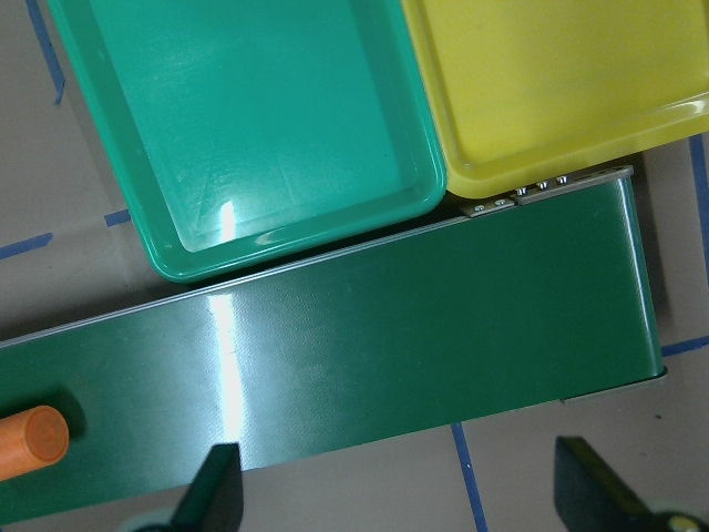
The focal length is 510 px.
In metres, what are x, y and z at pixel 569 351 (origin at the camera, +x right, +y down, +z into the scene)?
(0.154, 0.066, 0.378)

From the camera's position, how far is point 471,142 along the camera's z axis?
41.2 cm

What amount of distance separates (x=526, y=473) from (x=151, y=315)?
1.192 ft

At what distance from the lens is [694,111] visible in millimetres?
381

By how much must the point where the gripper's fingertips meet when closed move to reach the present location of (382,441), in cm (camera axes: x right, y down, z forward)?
(1.0, 10.7, 31.9)

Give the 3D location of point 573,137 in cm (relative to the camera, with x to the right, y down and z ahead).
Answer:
(16.8, -9.8, 40.4)

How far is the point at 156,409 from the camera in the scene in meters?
0.41

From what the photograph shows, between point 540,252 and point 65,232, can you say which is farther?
point 65,232

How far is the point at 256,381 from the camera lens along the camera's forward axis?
1.305 feet

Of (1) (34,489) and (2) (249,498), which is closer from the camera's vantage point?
(1) (34,489)

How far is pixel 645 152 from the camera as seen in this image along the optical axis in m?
0.41

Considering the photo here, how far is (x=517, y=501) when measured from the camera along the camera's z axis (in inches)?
19.12

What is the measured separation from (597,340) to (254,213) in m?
0.29

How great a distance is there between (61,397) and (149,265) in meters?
0.13

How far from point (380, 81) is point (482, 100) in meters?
0.08

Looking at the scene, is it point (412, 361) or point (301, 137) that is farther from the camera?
point (301, 137)

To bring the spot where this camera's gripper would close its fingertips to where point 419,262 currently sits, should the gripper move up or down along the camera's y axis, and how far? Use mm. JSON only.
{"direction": "up", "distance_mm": 60}

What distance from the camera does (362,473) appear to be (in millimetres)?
487

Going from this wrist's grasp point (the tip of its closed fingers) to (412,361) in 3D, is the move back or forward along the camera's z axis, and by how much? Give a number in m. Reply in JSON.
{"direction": "forward", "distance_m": 0.227}

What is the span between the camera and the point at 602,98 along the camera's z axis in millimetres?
399

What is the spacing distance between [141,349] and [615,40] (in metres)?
0.43

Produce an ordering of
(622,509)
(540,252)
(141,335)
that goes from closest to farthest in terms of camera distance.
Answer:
(622,509) → (540,252) → (141,335)

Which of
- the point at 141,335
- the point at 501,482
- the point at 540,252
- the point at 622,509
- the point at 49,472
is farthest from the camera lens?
the point at 501,482

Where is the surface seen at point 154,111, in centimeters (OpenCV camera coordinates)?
(-16.9, -12.4, 42.0)

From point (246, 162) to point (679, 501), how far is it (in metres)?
0.50

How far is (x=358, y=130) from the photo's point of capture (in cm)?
41.0

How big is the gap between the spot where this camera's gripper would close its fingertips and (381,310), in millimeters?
221
